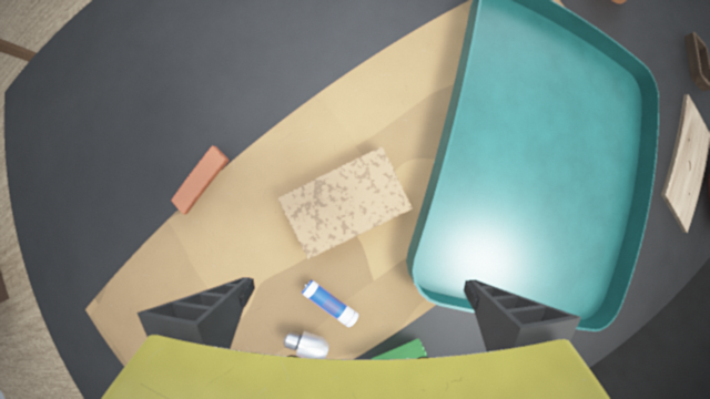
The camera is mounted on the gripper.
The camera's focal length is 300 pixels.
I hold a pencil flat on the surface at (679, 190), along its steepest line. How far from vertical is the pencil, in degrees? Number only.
90
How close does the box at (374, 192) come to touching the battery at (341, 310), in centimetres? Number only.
2.1
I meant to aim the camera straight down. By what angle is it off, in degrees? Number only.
3
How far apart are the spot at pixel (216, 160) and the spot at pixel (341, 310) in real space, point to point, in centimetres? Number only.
16.3
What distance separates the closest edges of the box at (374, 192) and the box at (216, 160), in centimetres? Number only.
5.8
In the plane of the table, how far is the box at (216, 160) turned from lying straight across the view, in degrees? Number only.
47
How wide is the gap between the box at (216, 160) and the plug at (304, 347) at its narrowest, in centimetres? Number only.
13.7
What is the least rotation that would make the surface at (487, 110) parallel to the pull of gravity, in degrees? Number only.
90
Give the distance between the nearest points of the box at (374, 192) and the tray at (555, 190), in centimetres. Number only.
1.1
